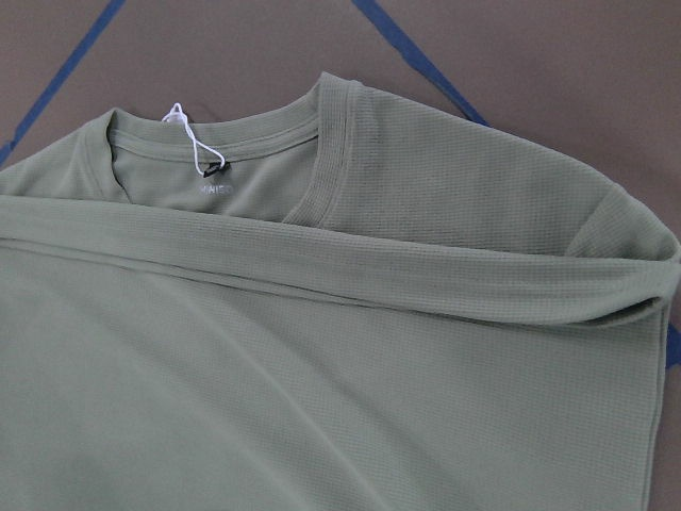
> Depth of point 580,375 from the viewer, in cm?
Somewhere near 25.9 cm.
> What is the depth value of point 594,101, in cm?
It's 25.4 cm away.
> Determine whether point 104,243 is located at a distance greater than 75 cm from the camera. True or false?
false
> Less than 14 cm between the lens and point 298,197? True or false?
false
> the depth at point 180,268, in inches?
13.4 in or so.
